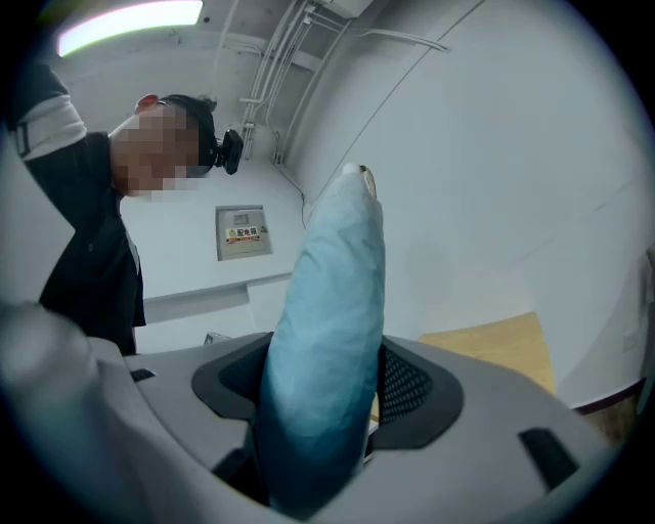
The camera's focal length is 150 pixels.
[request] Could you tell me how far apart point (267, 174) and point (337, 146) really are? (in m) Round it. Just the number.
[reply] 1.0
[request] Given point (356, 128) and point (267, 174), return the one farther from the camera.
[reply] point (267, 174)
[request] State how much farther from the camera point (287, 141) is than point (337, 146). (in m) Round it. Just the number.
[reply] 0.4
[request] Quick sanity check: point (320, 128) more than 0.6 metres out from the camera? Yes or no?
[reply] yes
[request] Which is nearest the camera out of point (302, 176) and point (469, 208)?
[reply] point (469, 208)
